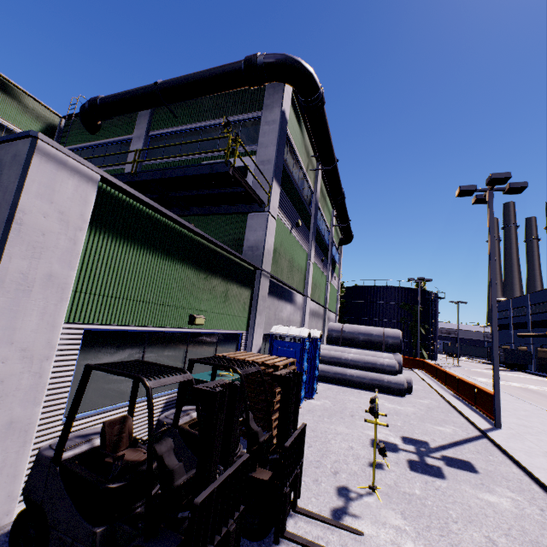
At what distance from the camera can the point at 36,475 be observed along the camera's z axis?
10.7 feet

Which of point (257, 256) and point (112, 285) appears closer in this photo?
point (112, 285)

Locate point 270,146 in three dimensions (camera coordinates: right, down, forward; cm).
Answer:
(-13, -563, 1213)

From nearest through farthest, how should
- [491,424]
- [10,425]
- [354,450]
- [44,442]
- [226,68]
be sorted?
[10,425], [44,442], [354,450], [491,424], [226,68]

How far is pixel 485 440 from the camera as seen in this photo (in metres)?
9.16

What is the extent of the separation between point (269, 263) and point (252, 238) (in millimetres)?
1317

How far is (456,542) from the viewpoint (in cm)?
425

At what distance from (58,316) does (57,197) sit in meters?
1.74

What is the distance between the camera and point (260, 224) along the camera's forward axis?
11.5 meters

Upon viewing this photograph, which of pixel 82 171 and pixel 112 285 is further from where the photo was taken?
pixel 112 285

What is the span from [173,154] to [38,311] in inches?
512

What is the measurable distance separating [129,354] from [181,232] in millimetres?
3009

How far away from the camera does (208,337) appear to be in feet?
27.2

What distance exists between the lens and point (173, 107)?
1520cm

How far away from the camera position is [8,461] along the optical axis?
3539 mm

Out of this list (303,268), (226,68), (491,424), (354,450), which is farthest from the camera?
(303,268)

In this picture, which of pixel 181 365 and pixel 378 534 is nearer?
pixel 378 534

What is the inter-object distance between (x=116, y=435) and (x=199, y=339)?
4.33m

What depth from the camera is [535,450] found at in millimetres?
8312

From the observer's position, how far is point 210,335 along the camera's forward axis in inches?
331

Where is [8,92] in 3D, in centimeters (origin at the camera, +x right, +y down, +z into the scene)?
(-1548, -1057, 1600)

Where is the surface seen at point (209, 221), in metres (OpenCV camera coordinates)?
(-2.95, -2.39, 12.66)

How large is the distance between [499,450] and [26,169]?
13.1 m
